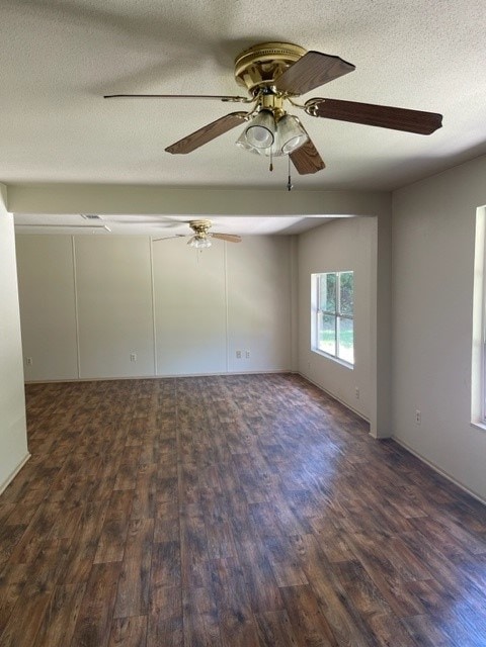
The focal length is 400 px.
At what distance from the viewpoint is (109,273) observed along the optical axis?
6.76 m

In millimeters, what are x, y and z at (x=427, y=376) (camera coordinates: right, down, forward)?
(1589, 457, 3453)

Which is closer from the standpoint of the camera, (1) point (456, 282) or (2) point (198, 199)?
(1) point (456, 282)

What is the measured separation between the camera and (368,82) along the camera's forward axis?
172 cm

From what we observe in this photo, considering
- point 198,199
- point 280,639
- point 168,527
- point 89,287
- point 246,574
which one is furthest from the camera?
point 89,287

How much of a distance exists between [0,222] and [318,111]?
2.90 metres

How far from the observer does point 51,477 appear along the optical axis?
11.0 feet

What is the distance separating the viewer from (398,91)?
1.81 m

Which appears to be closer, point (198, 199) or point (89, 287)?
point (198, 199)

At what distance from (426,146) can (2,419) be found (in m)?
3.66

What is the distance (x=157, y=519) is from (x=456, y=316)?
2.63m

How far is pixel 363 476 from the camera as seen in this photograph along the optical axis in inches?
129

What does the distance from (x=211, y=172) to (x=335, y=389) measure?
360 cm

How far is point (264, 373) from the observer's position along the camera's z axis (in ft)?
23.7

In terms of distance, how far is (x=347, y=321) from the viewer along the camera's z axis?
5371 mm

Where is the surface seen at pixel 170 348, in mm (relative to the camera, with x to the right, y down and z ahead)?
(-1264, 433, 7008)

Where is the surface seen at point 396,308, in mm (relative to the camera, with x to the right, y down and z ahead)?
(1493, -143, 3908)

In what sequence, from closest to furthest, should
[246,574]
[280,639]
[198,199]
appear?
[280,639] < [246,574] < [198,199]

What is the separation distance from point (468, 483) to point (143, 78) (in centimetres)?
329

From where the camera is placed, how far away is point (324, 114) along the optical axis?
4.82 feet

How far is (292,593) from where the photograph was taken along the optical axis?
2.03 metres

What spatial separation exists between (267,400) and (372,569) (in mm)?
3396

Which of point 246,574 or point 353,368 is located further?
point 353,368
